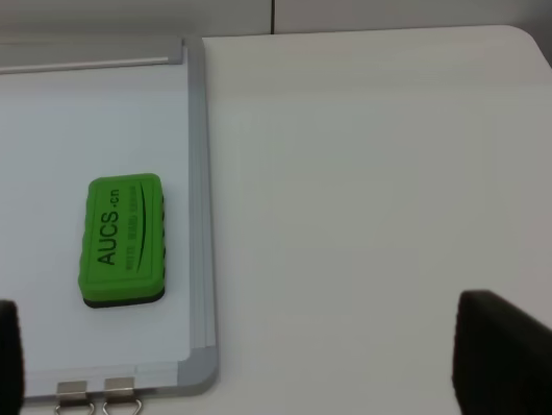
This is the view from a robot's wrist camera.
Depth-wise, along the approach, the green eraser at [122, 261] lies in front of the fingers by 278 millimeters.
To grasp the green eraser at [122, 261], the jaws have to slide left.
